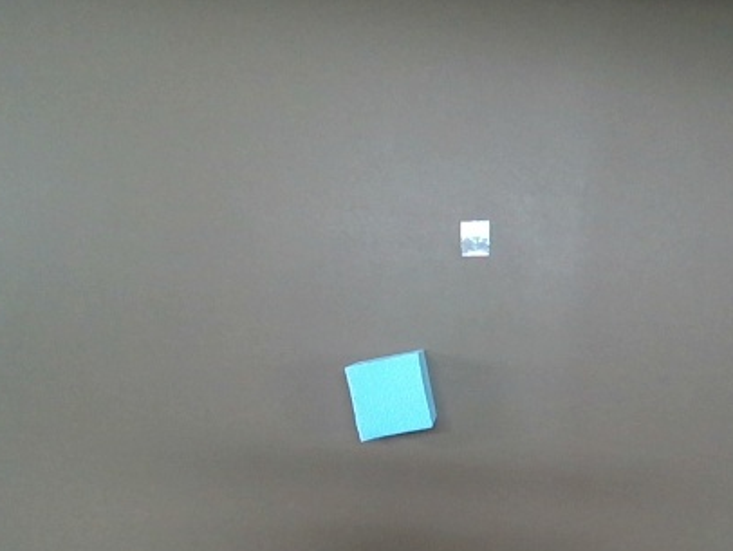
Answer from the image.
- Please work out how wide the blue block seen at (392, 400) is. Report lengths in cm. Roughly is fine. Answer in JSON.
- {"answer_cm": 6}
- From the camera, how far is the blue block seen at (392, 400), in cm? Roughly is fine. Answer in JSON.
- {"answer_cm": 55}
